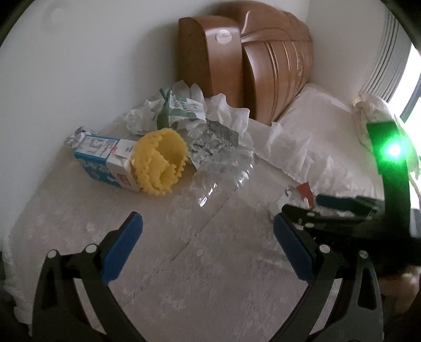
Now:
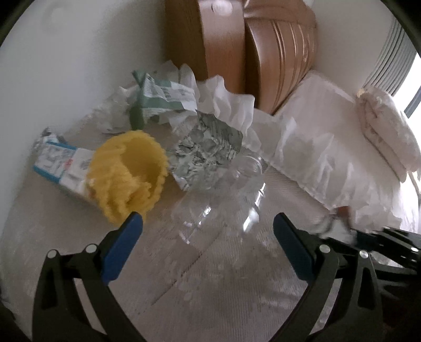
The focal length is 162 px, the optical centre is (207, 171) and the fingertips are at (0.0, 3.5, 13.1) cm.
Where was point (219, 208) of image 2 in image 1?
[223, 186]
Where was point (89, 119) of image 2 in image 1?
[118, 124]
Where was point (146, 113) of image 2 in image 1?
[171, 119]
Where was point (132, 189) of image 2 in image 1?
[164, 167]
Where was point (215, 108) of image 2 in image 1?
[219, 118]
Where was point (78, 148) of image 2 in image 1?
[120, 139]
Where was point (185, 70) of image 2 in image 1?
[195, 89]
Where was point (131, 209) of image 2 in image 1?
[162, 181]
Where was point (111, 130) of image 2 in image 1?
[140, 132]
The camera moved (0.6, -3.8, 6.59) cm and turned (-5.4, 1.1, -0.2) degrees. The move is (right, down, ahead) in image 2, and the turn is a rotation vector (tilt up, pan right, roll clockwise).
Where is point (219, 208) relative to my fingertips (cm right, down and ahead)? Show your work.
In image 1: (223, 186)
Lens distortion: small
With the camera's turn undone = (223, 186) rotated by (5.4, -1.1, 0.2) degrees = (220, 171)
Parallax in y = 171 - 208 = -37 px
Pixels from centre = 171 - 171 = 0 px
Depth = (focal length · move down - pixels from centre · move ahead) / parallax = (162 · (-3.8) - 0 · 6.59) / (-37) = (-615.6 - 0) / (-37) = -615.6 / (-37) = 16.6 cm
Right of the camera = (x - centre x) · depth / focal length = (219 - 207) · 16.6 / 162 = 1.2 cm
Down from the camera = (y - centre y) · depth / focal length = (208 - 171) · 16.6 / 162 = 3.8 cm
Offset = (right, down, depth) - fingertips = (1.2, 3.8, 16.6) - (0.0, 3.5, 13.1) = (1.2, 0.3, 3.5) cm
Between the fingers? no
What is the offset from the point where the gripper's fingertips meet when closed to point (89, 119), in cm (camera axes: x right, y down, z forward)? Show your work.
In image 1: (118, 124)
Lens distortion: too large to triangulate
Depth ≈ 21.6 cm
Right of the camera ≈ -20.6 cm
Down from the camera ≈ -8.9 cm
Offset = (right, down, depth) - fingertips = (-20.6, -8.9, 21.6) - (0.0, 3.5, 13.1) = (-20.6, -12.4, 8.5) cm
Between the fingers? no
